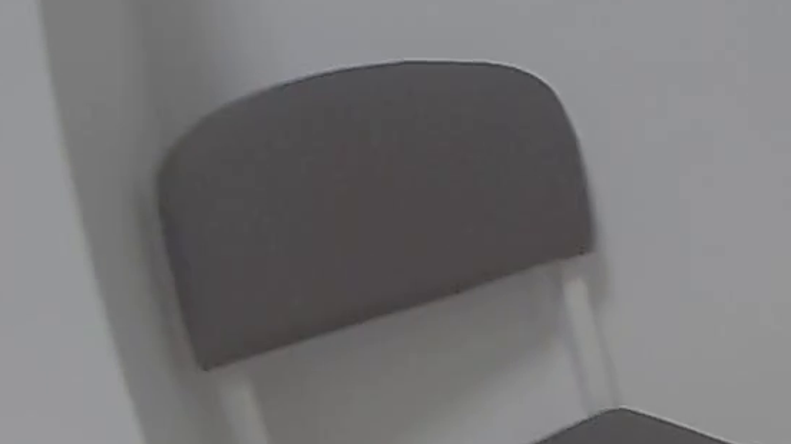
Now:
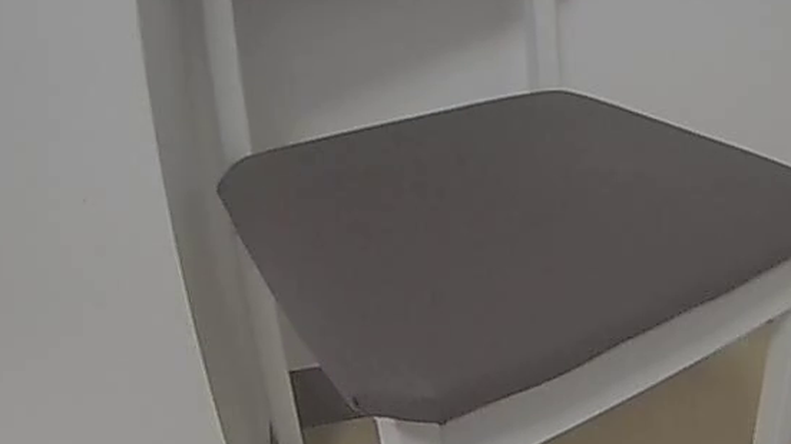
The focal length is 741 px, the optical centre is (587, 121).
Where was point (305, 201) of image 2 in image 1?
out of view
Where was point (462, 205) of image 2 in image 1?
out of view
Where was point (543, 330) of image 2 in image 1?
out of view
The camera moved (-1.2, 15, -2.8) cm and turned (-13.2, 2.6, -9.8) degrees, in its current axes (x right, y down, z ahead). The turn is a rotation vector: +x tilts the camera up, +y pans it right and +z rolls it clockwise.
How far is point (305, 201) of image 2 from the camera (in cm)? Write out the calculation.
In image 1: out of view, so can't triangulate
Depth by eye ≈ 51.2 cm
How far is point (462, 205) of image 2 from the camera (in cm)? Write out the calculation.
In image 1: out of view, so can't triangulate
Depth by eye ≈ 51.0 cm
